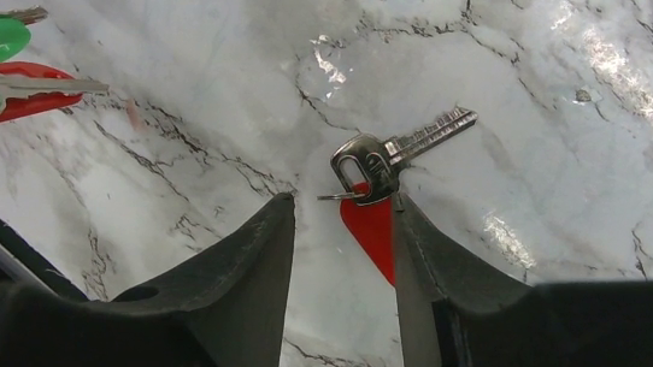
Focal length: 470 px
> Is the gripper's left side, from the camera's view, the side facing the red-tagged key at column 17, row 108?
yes
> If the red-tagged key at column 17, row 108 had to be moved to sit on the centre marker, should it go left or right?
right
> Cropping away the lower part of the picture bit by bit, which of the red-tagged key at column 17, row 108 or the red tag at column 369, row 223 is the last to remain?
the red-tagged key
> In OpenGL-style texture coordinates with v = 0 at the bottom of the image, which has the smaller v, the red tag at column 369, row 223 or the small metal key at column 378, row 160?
the red tag
